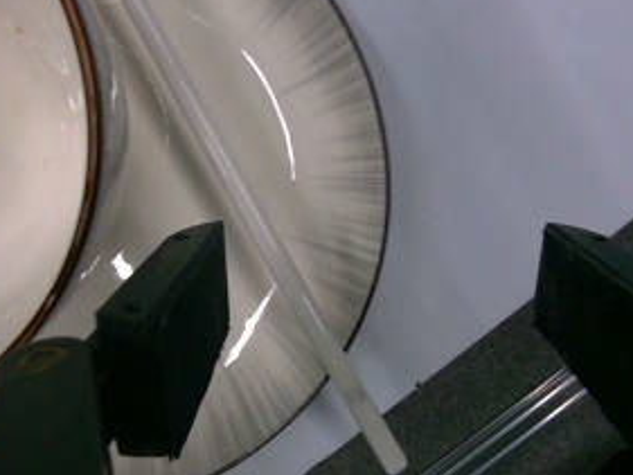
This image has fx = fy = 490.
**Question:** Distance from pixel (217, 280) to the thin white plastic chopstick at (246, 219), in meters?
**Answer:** Around 0.063 m

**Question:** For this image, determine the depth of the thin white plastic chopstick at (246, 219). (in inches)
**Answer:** Around 6.1 in

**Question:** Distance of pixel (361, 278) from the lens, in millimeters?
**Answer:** Around 150 mm

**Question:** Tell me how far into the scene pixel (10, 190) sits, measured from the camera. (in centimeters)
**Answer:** Around 13.4 cm

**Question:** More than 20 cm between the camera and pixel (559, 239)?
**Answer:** No

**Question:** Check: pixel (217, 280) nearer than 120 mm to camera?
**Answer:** Yes

